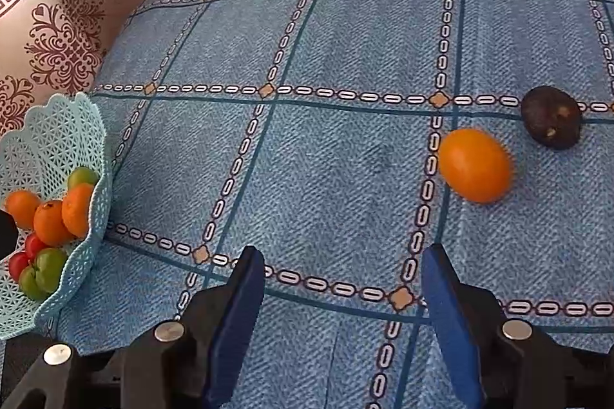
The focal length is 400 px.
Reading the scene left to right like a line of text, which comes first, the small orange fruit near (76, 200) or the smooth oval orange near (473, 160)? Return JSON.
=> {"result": "the small orange fruit"}
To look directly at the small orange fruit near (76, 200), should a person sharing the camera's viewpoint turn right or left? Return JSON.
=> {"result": "left"}
